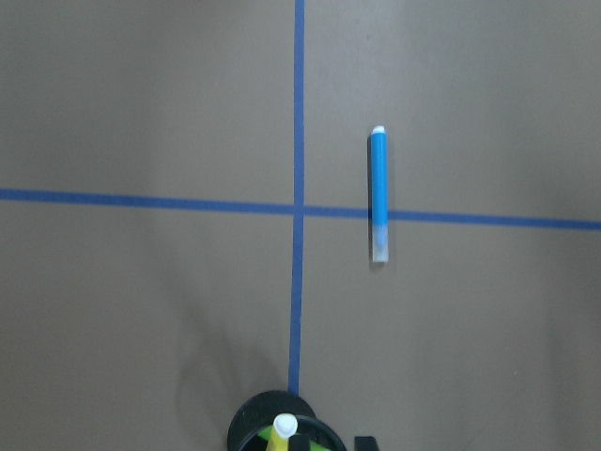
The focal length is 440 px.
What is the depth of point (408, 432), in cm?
41.2
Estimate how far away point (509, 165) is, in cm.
47.2
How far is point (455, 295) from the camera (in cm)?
44.0
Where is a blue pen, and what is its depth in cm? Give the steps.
Pixel: (378, 133)
Edges: (378, 126), (380, 261)
Size in pixels = sqrt((380 - 378)^2 + (261 - 126)^2) = 135 px
Real size: about 13.6 cm
Distance from the camera = focal length * real size / size in pixels = 440 * 13.6 / 135 = 44.3 cm
